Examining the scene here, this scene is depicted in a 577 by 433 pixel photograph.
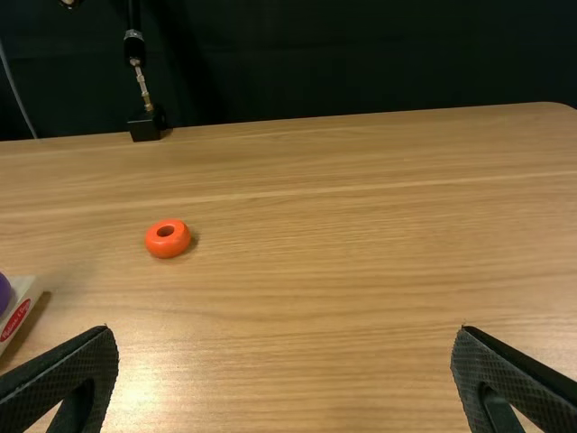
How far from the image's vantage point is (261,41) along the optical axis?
0.63m

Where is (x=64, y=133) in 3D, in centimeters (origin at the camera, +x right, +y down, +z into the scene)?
(-47.7, -18.6, 75.7)

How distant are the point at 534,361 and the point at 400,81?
0.68 meters

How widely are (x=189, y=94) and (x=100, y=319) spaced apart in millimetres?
527

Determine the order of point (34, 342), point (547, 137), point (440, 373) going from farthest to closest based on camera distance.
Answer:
point (547, 137) > point (34, 342) > point (440, 373)

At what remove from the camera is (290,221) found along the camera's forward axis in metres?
0.37

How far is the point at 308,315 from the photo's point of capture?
10.82 inches

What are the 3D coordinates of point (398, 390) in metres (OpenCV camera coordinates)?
(0.074, 0.111, 0.223)

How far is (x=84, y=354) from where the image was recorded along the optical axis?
0.08 metres

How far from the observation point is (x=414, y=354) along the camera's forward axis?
0.794ft

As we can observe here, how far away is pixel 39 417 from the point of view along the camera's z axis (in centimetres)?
6.8

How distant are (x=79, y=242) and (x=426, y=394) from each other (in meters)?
0.35

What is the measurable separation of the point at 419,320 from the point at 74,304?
0.939 feet

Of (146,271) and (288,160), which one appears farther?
(288,160)

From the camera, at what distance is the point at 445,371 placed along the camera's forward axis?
23.1 centimetres

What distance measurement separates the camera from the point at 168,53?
65.5 centimetres

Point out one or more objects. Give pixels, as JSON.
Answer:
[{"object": "orange ring", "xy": [167, 237]}]

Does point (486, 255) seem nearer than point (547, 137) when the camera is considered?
Yes
